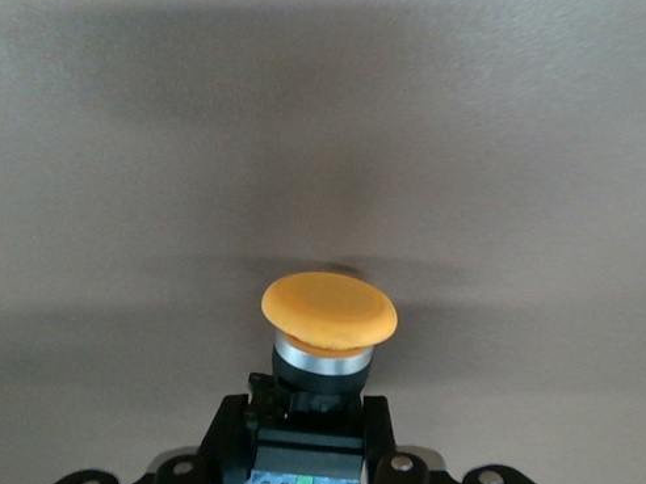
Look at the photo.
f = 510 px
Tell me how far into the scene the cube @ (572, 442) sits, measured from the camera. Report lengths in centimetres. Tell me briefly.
This photo doesn't show any cube.

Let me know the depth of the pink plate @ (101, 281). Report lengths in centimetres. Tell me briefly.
I don't see any pink plate in this image.

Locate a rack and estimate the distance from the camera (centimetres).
I'd need a view that shows the rack, and this one doesn't.

